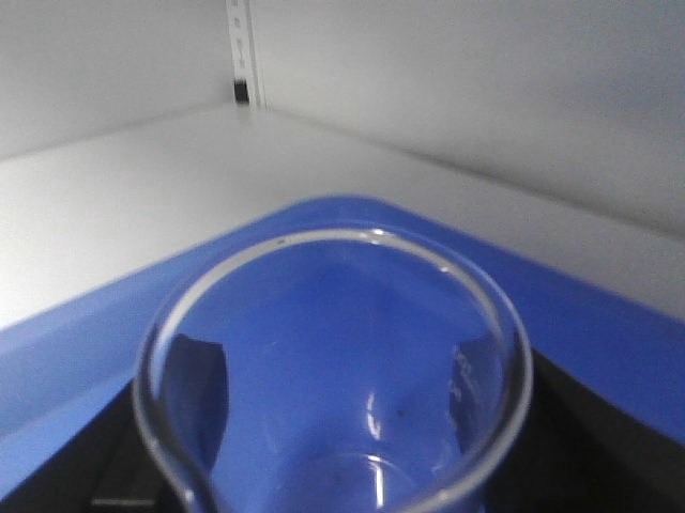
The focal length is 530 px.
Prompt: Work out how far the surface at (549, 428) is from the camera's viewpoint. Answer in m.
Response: Approximately 0.081 m

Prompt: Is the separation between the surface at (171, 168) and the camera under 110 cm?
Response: Yes

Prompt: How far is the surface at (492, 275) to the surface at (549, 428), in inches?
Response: Approximately 6.4 in

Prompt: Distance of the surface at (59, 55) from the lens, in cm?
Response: Approximately 46.6 cm

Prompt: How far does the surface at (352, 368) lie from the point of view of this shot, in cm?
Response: Approximately 13.0 cm

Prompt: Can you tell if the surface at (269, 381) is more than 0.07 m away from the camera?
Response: Yes

